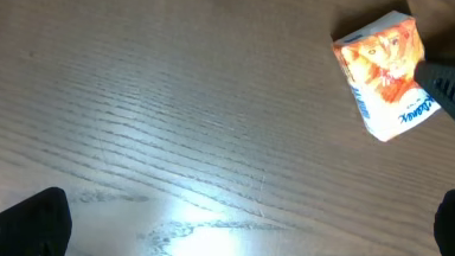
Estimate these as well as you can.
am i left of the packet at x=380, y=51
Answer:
Yep
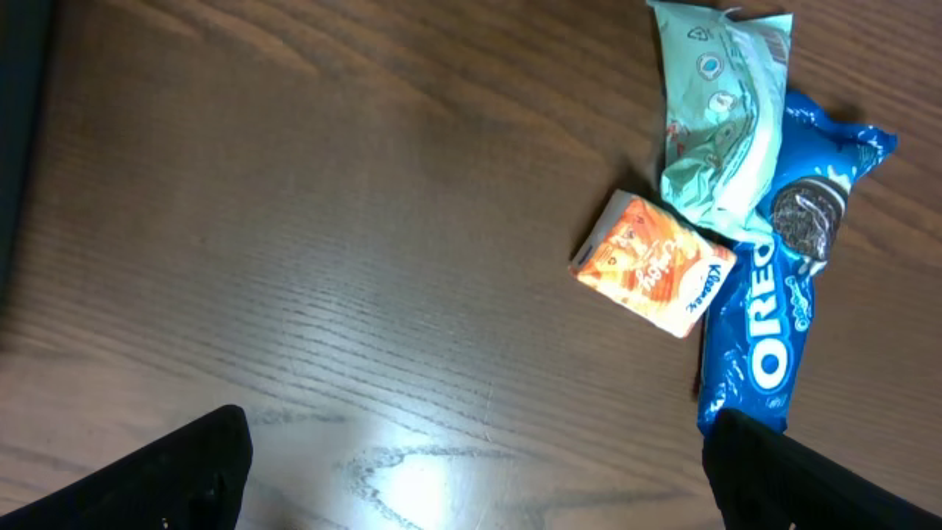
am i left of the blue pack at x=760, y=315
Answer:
Yep
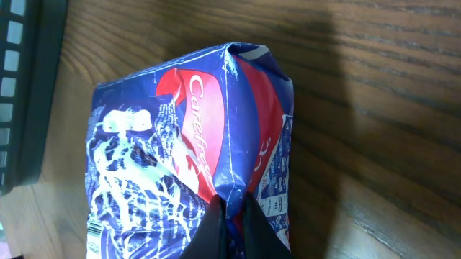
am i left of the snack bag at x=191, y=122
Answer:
Nope
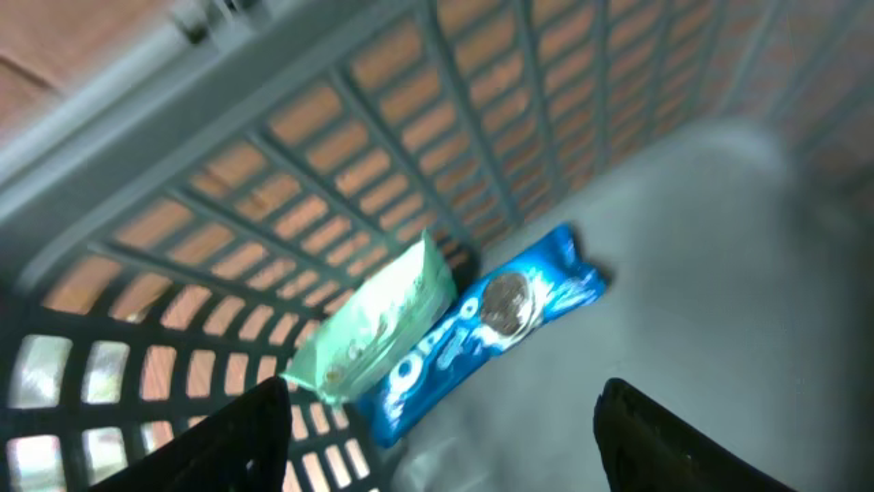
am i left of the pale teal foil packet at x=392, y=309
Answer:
Nope
